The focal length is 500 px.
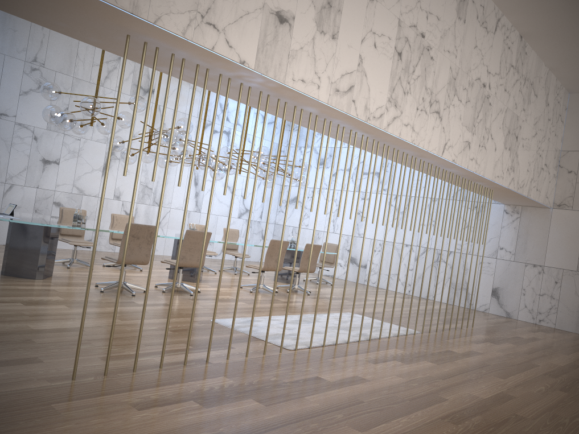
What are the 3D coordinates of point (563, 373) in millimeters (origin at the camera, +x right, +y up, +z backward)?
(3375, -1930, -6226)

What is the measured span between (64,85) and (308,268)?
8183 millimetres

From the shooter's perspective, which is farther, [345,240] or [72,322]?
[345,240]

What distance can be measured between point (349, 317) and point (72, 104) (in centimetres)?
762

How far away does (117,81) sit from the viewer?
11702 millimetres

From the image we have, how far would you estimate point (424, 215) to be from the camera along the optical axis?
7.12 meters

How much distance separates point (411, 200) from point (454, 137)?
6.17 meters

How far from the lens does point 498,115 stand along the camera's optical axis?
803 centimetres

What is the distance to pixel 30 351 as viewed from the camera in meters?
3.97

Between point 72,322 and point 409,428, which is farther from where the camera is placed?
point 72,322

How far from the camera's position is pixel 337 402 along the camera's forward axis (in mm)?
3897

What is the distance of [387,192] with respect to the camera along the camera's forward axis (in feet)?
20.8

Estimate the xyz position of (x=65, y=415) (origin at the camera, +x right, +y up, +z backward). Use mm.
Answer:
(-1305, -1159, -2946)

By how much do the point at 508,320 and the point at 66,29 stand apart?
32.8 feet

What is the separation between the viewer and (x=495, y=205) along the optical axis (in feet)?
38.1

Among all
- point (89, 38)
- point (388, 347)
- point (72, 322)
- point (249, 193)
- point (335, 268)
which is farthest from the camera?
point (249, 193)

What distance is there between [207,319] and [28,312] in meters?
1.97

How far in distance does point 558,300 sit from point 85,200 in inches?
413

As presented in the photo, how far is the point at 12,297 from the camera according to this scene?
5727mm

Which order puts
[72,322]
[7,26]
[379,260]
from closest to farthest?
1. [72,322]
2. [7,26]
3. [379,260]

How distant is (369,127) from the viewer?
560cm

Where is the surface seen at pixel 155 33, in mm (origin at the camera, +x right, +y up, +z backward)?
(-957, 1306, -3597)
